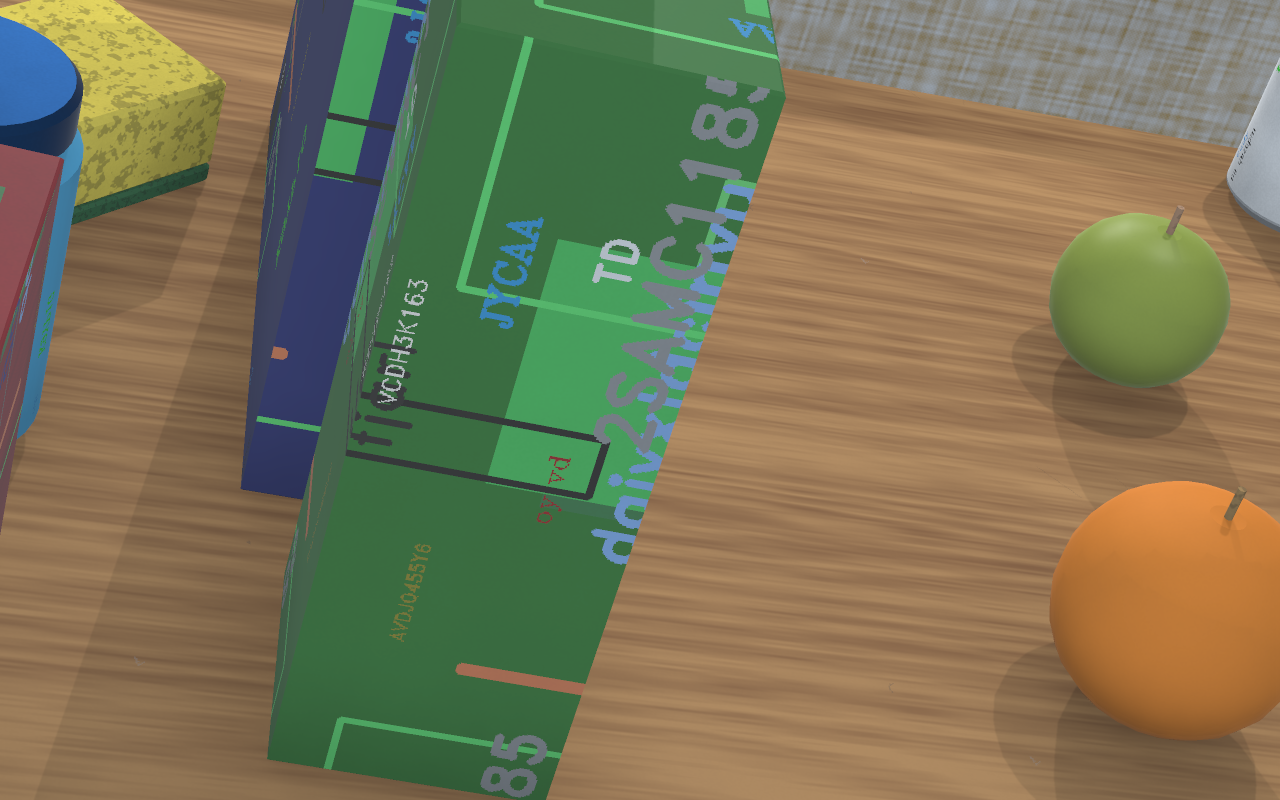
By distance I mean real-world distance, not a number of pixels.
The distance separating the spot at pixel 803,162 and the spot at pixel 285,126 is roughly 23.0 centimeters.
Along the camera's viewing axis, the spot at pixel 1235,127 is 146.5 centimeters out.
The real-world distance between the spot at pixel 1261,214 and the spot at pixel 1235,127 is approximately 43.9 centimeters.
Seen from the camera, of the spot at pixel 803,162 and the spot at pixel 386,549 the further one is the spot at pixel 803,162.
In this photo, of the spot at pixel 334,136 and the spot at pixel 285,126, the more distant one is the spot at pixel 285,126.
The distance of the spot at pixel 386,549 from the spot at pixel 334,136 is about 11.6 centimeters.
